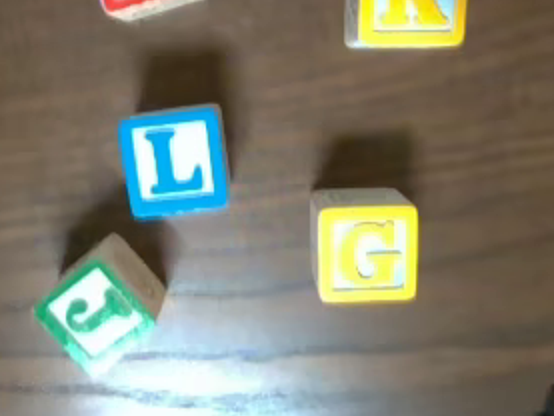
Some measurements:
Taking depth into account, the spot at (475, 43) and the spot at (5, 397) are 214 millimeters apart.
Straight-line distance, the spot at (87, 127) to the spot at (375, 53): 101 millimeters.
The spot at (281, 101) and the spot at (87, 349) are 105 millimeters apart.
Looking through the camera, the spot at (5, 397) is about 242 millimeters away.
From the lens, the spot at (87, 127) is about 222 millimeters away.
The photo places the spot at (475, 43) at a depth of 221 millimeters.
